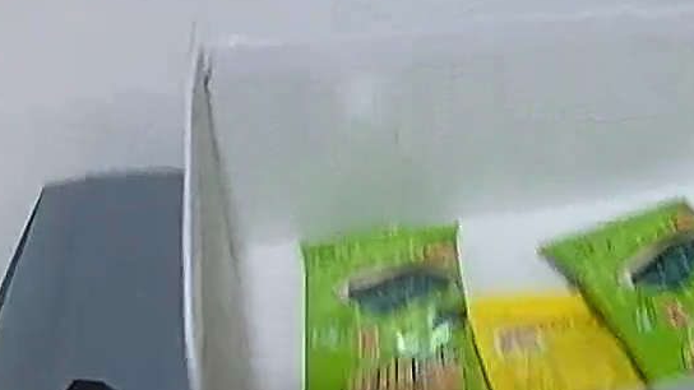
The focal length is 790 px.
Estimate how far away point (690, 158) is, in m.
0.424
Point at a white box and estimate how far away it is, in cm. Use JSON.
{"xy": [526, 131], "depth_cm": 38.2}
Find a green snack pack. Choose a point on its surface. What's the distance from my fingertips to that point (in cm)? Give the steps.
Where the fingertips would meet: at (458, 364), depth ≈ 13.1 cm
Green snack pack: at (392, 367), depth ≈ 31.3 cm
Ahead = object depth − fingertip depth = 31.3 − 13.1 = 18.2 cm
Right of the fingertips ≈ -2.7 cm
Down from the fingertips ≈ 5.0 cm
Total distance = √(ahead² + right² + down²) = √(18.2² + (-2.7)² + 5.0²) = 19.1 cm
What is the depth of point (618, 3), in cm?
47.1
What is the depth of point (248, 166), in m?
0.353
